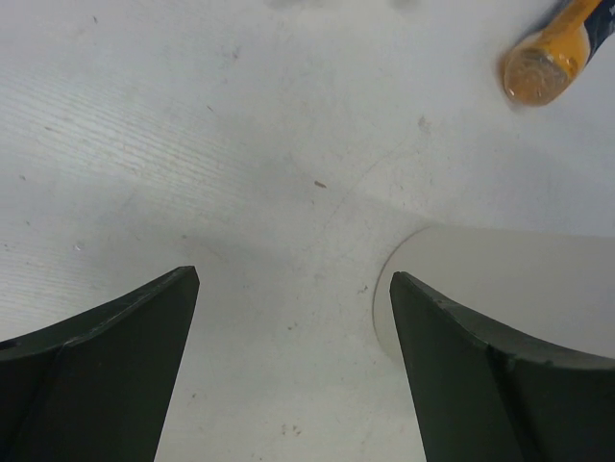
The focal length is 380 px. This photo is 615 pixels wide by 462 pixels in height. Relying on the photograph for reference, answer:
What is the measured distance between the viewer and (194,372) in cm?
31.0

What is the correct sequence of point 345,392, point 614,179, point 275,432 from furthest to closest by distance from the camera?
point 614,179 → point 345,392 → point 275,432

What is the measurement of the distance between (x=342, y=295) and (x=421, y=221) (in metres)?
0.114

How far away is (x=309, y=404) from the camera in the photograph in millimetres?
362

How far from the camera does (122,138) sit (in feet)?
0.871

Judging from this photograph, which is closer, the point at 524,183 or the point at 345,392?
the point at 345,392

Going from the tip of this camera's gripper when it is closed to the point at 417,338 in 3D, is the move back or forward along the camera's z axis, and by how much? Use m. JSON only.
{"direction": "back", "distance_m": 0.032}

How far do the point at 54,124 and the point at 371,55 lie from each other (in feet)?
0.853

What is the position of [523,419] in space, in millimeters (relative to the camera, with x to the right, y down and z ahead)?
(36, 30, 61)

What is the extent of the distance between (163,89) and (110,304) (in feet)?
0.708

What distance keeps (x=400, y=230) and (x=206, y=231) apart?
19.1cm

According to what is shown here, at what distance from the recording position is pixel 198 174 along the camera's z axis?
291 millimetres

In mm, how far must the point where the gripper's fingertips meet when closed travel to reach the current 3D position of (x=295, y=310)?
199

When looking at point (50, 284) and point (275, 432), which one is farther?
point (275, 432)

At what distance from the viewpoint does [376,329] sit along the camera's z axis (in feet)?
1.256

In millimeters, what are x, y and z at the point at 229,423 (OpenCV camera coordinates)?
(-67, 165, 329)

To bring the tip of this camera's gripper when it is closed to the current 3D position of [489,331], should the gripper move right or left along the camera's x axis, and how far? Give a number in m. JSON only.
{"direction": "right", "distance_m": 0.048}

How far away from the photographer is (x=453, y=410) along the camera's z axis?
89mm

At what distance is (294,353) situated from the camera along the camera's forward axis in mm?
347

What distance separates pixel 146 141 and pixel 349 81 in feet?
0.588

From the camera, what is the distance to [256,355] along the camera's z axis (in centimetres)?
33.1

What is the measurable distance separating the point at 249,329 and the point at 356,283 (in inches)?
4.36

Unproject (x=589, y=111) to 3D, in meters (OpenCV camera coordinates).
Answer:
(0.368, -0.161, 0.484)

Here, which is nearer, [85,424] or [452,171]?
[85,424]

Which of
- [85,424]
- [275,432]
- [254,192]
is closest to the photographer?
[85,424]

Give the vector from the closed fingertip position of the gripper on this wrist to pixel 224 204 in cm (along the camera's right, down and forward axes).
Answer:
(-6.0, -4.2, 15.3)

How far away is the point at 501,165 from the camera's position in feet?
1.405
